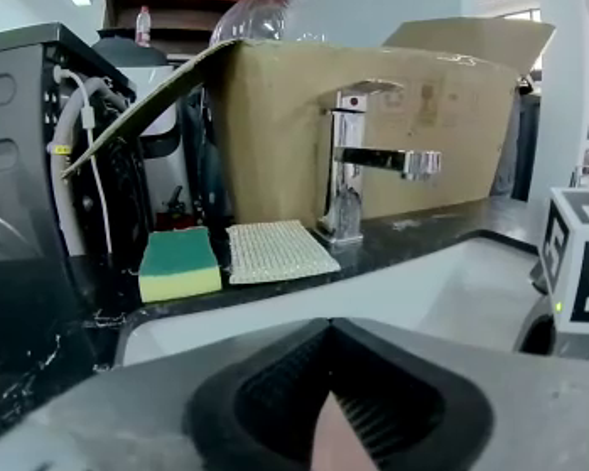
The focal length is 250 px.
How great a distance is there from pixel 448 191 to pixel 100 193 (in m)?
0.632

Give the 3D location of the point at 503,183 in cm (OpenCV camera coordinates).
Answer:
(95.7, -20.6, 92.5)

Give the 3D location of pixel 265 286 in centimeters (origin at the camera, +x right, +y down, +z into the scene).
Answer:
(-2.4, 4.3, 21.7)

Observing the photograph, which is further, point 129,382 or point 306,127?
point 306,127

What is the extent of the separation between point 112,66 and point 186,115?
45.35 inches

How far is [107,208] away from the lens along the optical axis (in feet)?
1.375

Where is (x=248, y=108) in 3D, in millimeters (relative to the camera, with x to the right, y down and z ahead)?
(-56, -145, 270)

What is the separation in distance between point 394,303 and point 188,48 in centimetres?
233.4

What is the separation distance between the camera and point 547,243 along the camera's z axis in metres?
0.137

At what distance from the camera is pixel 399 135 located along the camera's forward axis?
319mm

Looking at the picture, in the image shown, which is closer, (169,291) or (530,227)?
(169,291)

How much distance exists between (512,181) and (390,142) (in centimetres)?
115.4

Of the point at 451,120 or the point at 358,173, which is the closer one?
the point at 358,173

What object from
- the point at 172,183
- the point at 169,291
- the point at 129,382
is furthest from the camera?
the point at 172,183

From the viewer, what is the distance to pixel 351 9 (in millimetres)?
927

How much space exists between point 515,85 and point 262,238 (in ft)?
1.844

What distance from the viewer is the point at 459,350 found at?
7.2 centimetres

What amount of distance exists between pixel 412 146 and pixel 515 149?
1.114 m

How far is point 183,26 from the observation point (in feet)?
4.703

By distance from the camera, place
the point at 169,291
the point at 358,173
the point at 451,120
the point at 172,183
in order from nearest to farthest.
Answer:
the point at 169,291, the point at 358,173, the point at 451,120, the point at 172,183

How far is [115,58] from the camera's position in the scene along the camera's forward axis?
761 mm

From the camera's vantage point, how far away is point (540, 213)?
37.4cm

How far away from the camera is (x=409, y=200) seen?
39.0 cm
